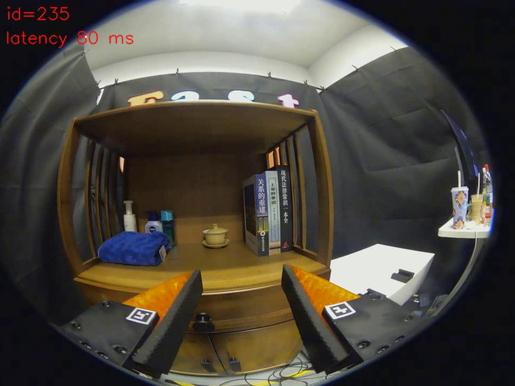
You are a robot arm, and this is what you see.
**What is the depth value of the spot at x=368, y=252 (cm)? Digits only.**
71.3

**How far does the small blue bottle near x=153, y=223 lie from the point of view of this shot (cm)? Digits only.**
51.9

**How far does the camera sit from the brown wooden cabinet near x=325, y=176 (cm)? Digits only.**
35.9

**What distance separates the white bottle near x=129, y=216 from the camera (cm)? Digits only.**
49.4

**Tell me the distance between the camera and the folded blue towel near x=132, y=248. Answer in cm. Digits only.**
33.7

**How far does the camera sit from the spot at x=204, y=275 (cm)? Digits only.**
32.5

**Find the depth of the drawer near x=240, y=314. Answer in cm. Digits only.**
27.1

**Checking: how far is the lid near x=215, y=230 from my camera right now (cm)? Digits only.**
55.5

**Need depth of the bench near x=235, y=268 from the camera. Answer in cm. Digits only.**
37.3

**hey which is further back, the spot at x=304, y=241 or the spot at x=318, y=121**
spot at x=304, y=241

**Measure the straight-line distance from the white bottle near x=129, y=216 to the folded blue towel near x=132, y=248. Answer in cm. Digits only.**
22.0

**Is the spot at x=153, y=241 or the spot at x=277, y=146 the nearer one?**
spot at x=153, y=241

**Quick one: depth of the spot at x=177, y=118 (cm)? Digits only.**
34.2

